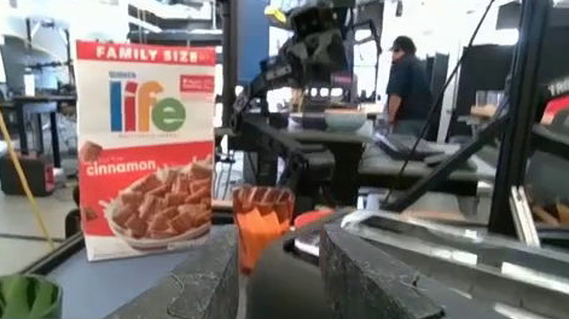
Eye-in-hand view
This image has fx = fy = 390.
**How much reach is still needed along the approach axis to get level with the small cup @ (263, 204)? Reply in plain English.**
About 386mm along the axis.

